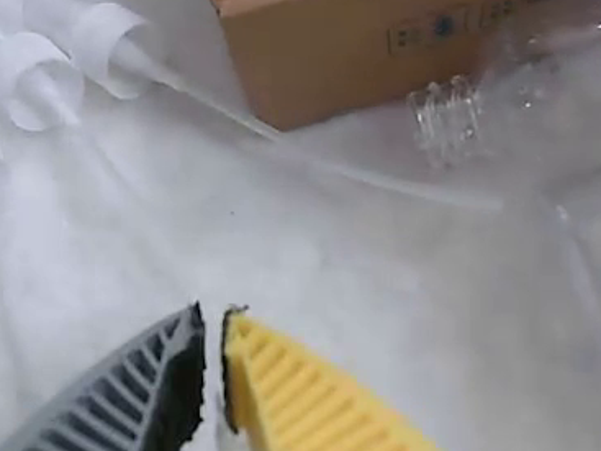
**depth from camera for the loose spray tops at (31, 81)
Say it as you would aloud.**
twenty-five centimetres

**Who's closer to the camera, pixel (77, 25) or pixel (573, 356)?**
pixel (573, 356)

**Is pixel (141, 4) nearer the camera than pixel (559, 161) is?**
no

**What's the camera depth reading for pixel (598, 400)? Say it as you would aloud.**
nineteen centimetres

**How far does pixel (302, 261) lie from the point of view of this shot? Say it as you would aloud.**
twenty-one centimetres

**What's the z-distance of pixel (293, 259) from the camera? Say it as you would aloud.**
twenty-one centimetres

**Give me the direct distance from pixel (573, 356) to the loose spray tops at (31, 81). Say it as you would aloud.**
nineteen centimetres

